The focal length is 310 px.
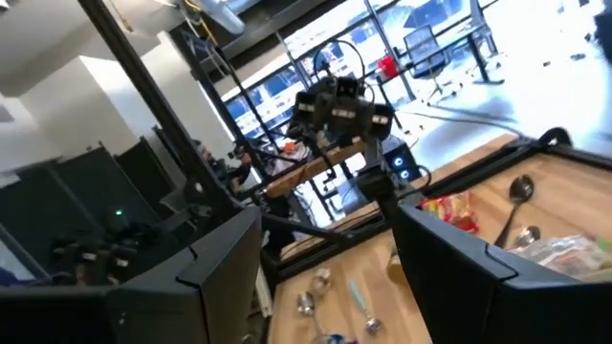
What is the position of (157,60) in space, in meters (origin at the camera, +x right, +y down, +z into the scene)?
(-1.835, -1.379, 3.888)

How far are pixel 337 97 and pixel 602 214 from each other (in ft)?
1.539

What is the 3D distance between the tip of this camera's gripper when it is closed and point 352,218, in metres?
0.849

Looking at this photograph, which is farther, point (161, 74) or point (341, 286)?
point (161, 74)

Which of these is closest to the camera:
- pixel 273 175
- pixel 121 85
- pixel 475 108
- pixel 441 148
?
pixel 273 175

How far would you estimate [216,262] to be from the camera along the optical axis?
0.067 m

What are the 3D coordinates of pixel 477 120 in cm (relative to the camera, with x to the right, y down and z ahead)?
(185.1, -52.9, 329.5)

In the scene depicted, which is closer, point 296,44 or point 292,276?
point 292,276

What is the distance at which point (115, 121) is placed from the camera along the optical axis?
3.864m

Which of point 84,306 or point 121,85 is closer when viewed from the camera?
point 84,306

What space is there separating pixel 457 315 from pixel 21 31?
4.592 m

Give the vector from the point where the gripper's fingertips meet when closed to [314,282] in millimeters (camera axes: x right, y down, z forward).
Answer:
(13, 229, 579)

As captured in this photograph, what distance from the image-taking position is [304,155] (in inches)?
80.69

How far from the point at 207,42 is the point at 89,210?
1.895 m

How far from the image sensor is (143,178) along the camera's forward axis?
3.710 m

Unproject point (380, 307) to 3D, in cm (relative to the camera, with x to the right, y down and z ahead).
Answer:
(13.9, 24.7, 56.2)

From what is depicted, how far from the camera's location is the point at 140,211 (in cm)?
334.6

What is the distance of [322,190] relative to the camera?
10.038ft

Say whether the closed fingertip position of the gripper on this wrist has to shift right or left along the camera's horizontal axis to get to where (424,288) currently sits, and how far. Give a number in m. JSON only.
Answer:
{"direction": "right", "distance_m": 0.023}

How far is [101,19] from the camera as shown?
0.649 m

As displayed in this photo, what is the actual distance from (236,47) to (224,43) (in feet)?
0.611

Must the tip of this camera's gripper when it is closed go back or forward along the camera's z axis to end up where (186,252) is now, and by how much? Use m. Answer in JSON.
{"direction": "back", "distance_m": 0.037}

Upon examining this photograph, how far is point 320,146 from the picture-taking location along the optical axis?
191.2 cm

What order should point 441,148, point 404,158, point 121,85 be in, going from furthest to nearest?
1. point 121,85
2. point 441,148
3. point 404,158

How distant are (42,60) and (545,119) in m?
5.263

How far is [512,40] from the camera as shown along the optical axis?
4220 mm

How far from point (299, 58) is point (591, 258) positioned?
15.426ft
